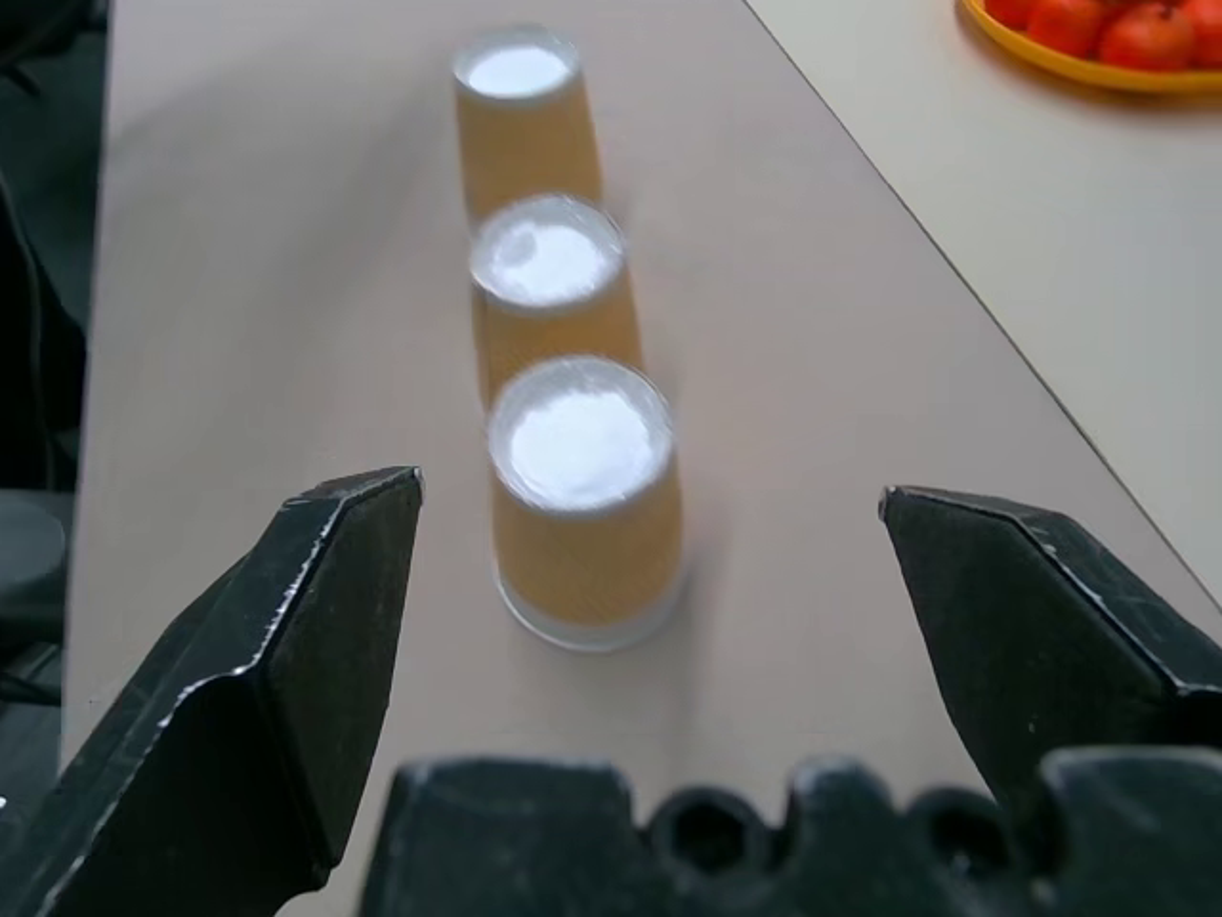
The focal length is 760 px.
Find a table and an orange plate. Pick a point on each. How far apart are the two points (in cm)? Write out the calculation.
Table: pixel (287, 230), depth ≈ 38.3 cm
Orange plate: pixel (1104, 75), depth ≈ 39.5 cm
Gap in the image plane ≈ 43.1 cm
Depth gap = 39.5 − 38.3 = 1.2 cm
Straight-line distance = √(gap in the image plane² + depth gap²) = √(43.1² + 1.2²) = 43.1 cm
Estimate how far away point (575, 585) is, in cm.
21.8
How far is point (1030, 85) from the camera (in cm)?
42.7
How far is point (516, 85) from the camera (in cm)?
28.3
